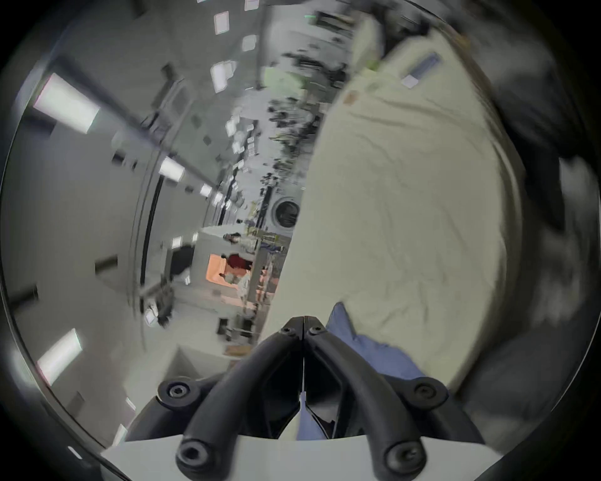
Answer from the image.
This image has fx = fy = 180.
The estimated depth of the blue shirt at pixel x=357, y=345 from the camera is 32.2 centimetres.
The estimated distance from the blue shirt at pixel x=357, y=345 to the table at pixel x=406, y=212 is 29.3 centimetres.
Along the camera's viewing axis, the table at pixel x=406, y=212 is 31.5 centimetres out.
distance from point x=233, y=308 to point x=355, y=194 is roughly 701.4 centimetres
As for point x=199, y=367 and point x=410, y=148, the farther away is point x=199, y=367.
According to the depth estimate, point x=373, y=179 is 45.4 centimetres from the camera.
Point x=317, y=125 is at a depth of 437.9 centimetres.
